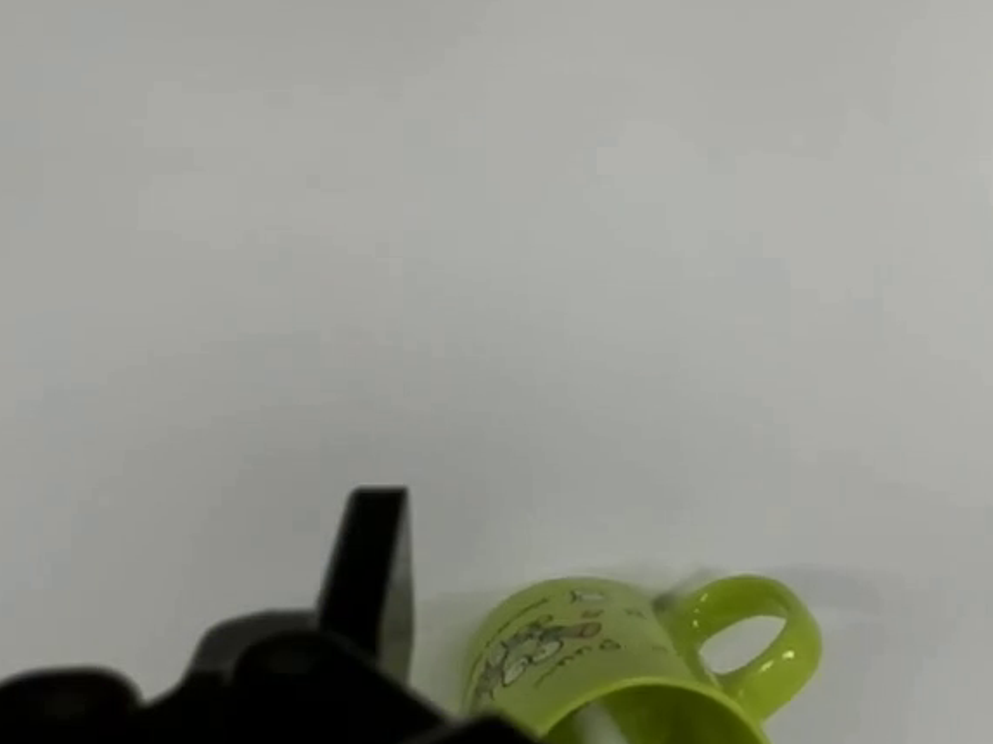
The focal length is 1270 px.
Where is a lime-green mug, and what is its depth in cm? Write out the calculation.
Position in the image: (578, 644)
Edge pixels: (478, 636), (771, 714)
Apparent size = sqrt((771 - 478)^2 + (714 - 636)^2) = 303 px
Physical size ≈ 10.1 cm
Distance from the camera = focal length * physical size / apparent size = 1270 * 10.1 / 303 = 42.3 cm
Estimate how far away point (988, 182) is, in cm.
45.5
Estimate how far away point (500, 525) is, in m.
0.445
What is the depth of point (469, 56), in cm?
41.6
